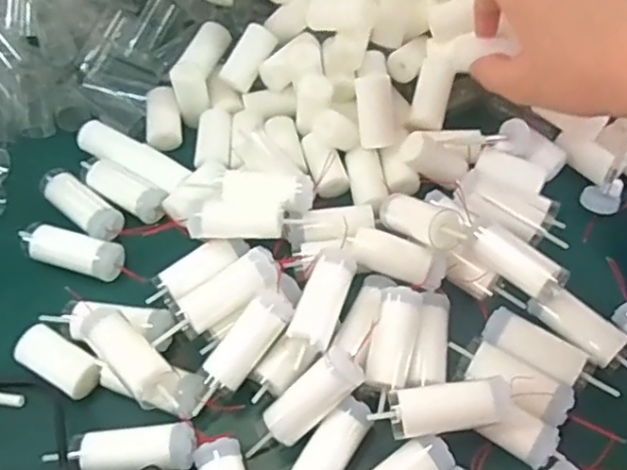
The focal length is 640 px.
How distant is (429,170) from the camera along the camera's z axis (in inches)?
14.63

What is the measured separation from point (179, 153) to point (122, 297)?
0.326 feet

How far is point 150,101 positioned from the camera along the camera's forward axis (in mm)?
417

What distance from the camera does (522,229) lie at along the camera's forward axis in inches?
13.25

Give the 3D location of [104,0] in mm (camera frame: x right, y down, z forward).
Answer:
(-144, -162, 446)

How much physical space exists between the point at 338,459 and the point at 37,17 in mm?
346

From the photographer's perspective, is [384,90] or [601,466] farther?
[384,90]

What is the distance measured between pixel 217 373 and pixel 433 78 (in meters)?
0.21

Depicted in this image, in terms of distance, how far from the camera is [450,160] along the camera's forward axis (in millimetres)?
373

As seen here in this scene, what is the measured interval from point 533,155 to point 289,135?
14.8 centimetres

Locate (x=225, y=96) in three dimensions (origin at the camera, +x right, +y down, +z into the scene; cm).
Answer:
(-5.7, -8.9, 41.3)

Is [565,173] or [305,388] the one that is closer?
[305,388]

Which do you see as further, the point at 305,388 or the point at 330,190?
the point at 330,190

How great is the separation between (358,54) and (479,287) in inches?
6.29

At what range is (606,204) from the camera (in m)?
0.36

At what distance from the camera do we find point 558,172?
380mm

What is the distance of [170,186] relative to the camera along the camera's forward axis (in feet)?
1.24

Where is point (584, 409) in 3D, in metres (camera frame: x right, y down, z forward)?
(0.126, 0.081, 0.292)

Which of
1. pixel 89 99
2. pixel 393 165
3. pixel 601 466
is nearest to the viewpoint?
pixel 601 466

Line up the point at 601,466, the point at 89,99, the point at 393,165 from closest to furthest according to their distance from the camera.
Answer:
the point at 601,466 → the point at 393,165 → the point at 89,99

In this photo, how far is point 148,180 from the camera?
0.38 meters

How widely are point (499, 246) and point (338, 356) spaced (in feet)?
0.33

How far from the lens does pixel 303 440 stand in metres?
0.29
